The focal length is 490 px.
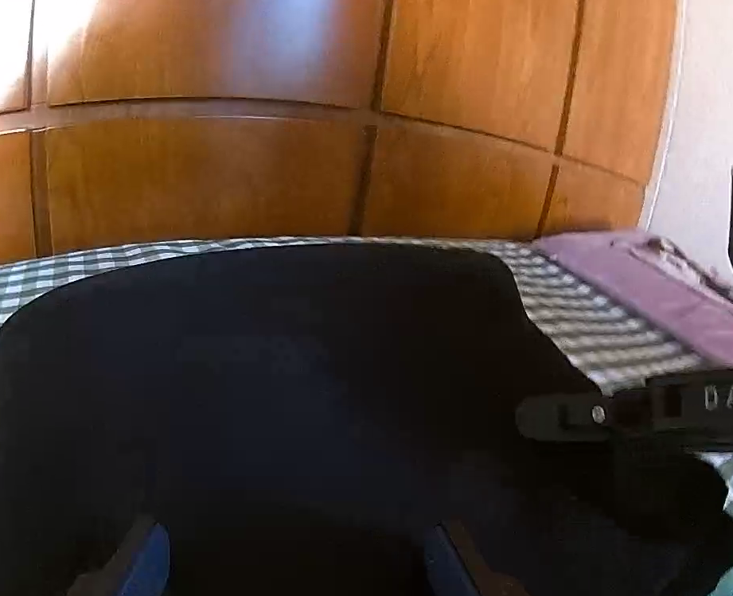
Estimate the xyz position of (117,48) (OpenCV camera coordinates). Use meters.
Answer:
(-0.234, -0.265, 0.404)

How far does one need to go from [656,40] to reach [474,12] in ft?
1.91

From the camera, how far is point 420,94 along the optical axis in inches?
24.55

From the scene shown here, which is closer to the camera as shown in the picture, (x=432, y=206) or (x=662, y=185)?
(x=432, y=206)

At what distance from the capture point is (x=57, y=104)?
0.39 meters

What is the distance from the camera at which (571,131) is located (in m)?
0.82

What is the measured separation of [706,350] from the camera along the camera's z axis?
47.3 centimetres

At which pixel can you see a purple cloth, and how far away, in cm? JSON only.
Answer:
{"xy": [653, 301], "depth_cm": 55.1}

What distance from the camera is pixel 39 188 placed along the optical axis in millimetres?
415

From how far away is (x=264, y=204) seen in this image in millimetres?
571

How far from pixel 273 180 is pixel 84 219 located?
0.721 ft

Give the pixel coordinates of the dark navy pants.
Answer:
(278, 413)

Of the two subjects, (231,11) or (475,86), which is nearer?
(231,11)

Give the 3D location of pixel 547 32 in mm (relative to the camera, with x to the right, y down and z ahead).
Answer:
(305, -449, 690)

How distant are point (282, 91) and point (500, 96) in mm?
352

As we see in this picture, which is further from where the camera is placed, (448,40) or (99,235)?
(448,40)

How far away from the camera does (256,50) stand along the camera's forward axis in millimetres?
487

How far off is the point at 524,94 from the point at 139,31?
0.57 metres

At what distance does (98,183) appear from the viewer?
1.477 feet
